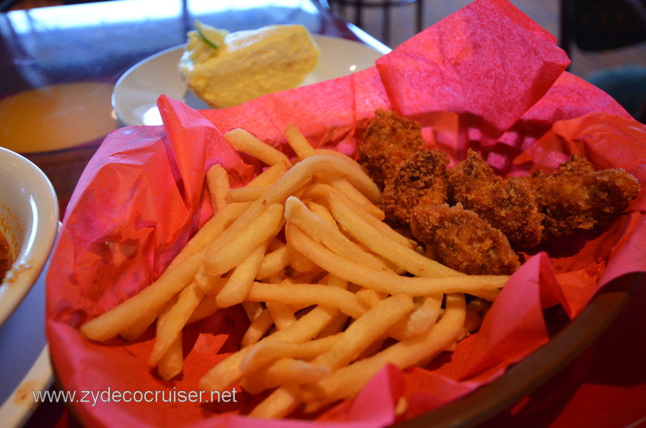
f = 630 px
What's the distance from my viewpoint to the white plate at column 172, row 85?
Close to 40.5 centimeters.
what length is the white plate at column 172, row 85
It's 17.5 centimeters long.
